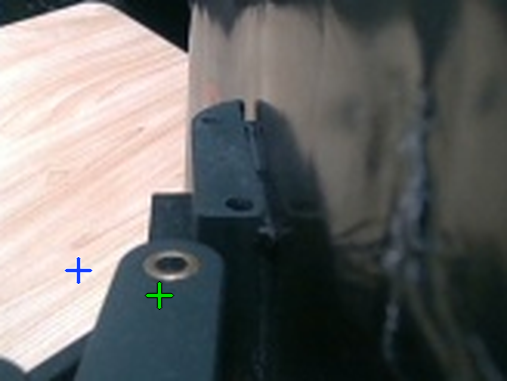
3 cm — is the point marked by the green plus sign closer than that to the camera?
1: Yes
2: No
2
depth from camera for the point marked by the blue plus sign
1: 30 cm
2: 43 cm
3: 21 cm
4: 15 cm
2
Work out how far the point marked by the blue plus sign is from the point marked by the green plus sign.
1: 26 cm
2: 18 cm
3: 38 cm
3
